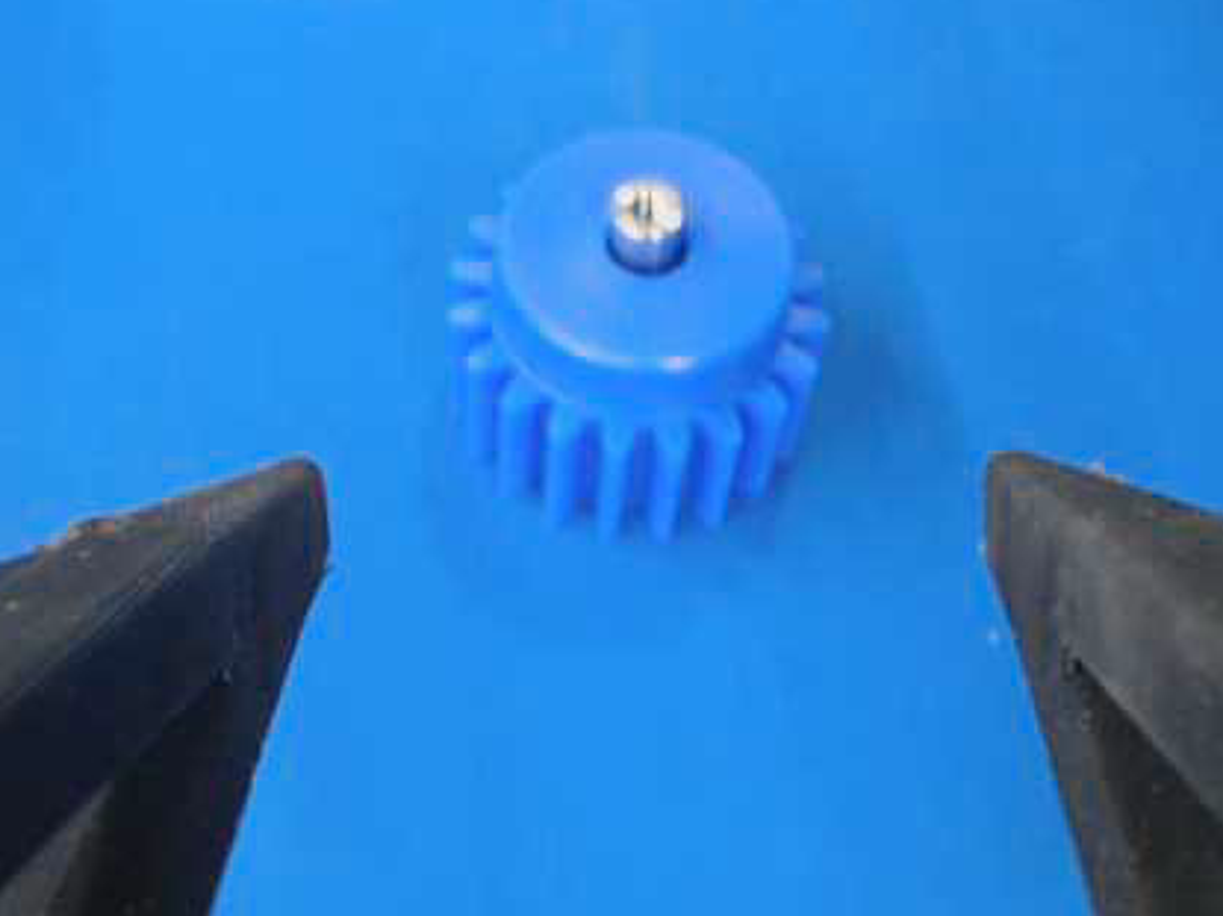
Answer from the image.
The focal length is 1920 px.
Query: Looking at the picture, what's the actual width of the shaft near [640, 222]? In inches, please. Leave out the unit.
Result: 0.5
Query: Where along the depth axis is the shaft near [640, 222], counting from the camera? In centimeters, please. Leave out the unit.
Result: 30.7
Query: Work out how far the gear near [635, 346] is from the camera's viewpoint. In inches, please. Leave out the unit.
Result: 11.8
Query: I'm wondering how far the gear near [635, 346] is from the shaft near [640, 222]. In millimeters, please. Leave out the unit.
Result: 22
